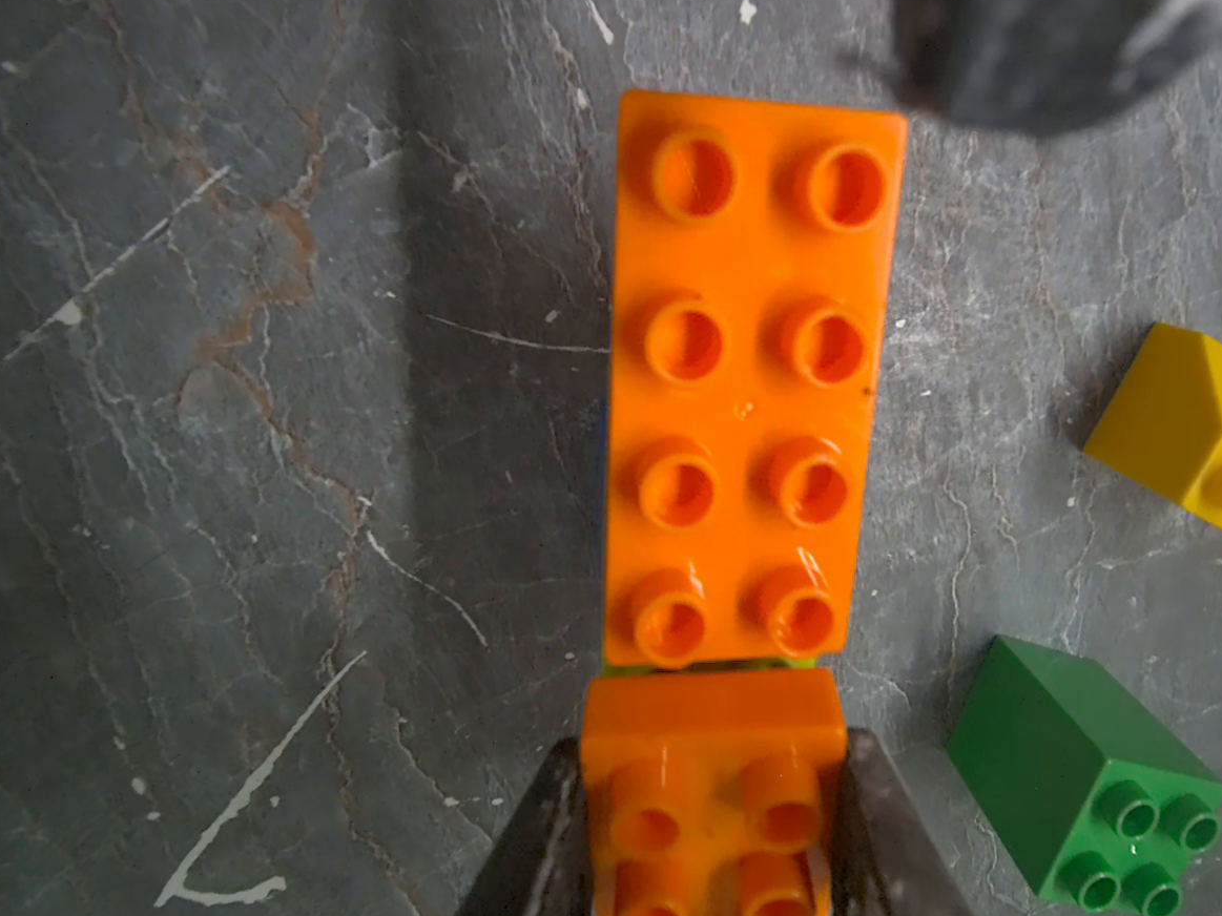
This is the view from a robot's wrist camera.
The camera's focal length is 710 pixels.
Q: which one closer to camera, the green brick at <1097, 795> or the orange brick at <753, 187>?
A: orange brick
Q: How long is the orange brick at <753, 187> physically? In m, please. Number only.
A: 0.058
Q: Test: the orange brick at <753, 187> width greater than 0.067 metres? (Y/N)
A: N
